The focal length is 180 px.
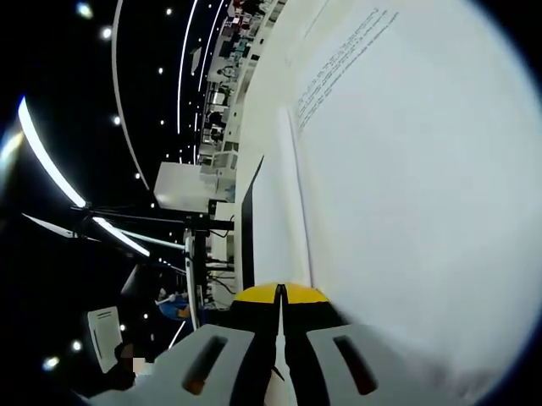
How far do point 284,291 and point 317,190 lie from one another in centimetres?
7.2

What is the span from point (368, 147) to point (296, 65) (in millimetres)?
223

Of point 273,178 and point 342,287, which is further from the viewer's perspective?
point 273,178

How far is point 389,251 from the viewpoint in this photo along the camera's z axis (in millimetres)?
64

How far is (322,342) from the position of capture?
0.050m

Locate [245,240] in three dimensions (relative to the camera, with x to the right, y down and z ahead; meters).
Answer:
(-0.071, 0.073, 0.379)

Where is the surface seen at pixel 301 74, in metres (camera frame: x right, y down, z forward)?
(0.032, -0.177, 0.188)

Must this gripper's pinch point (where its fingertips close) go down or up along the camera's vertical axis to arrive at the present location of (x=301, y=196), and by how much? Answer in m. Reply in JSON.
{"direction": "up", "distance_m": 0.070}

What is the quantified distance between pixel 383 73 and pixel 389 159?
0.053 meters

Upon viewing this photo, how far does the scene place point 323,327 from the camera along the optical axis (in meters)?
0.062

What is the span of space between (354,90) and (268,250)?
20.0 cm

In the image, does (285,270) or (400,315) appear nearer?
(400,315)

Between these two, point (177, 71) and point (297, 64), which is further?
point (177, 71)

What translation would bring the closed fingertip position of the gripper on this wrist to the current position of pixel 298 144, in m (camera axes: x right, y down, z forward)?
(0.015, -0.121, 0.035)

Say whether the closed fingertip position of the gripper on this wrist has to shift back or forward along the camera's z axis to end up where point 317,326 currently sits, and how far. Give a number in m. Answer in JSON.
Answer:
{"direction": "back", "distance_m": 0.062}

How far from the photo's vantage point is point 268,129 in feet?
1.016

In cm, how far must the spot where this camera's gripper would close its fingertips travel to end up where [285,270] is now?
4.4

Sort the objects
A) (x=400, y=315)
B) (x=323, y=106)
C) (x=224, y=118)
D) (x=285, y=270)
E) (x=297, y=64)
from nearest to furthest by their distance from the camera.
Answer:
(x=400, y=315) → (x=323, y=106) → (x=285, y=270) → (x=297, y=64) → (x=224, y=118)

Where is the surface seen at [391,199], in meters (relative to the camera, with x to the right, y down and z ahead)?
(0.049, -0.003, 0.066)

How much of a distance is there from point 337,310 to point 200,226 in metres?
0.493

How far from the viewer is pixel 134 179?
116.22 inches

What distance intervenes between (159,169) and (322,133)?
512.3 cm

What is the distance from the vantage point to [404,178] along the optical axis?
0.060 meters

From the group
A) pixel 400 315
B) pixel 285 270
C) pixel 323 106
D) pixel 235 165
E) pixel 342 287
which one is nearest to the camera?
pixel 400 315

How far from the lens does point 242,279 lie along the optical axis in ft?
1.272

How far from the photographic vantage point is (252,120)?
48.8 centimetres

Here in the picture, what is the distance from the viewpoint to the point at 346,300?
8.3 cm
